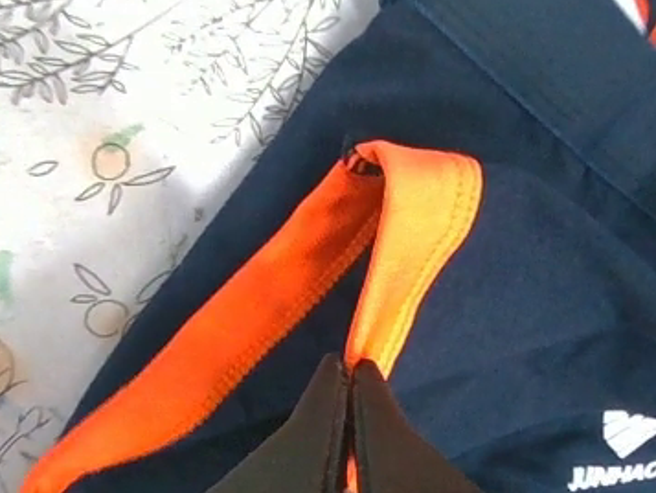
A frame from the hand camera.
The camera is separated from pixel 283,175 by 6.9 in.
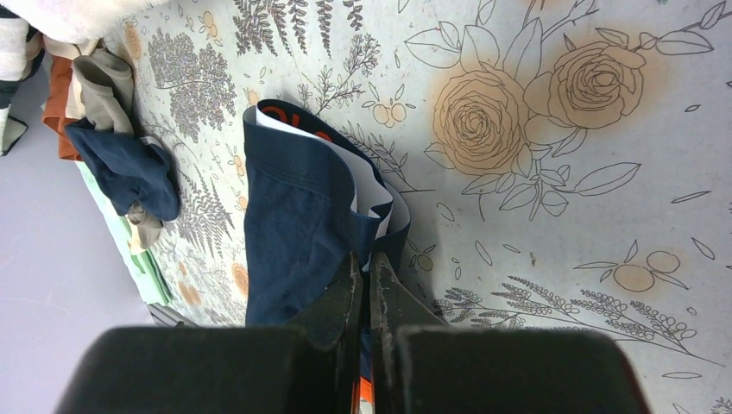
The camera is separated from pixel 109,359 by 1.3 in.
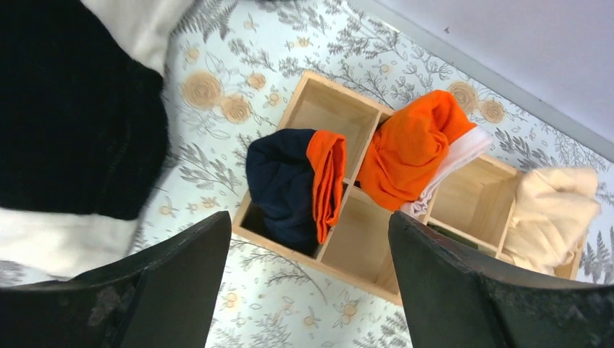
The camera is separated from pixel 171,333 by 3.4 in.
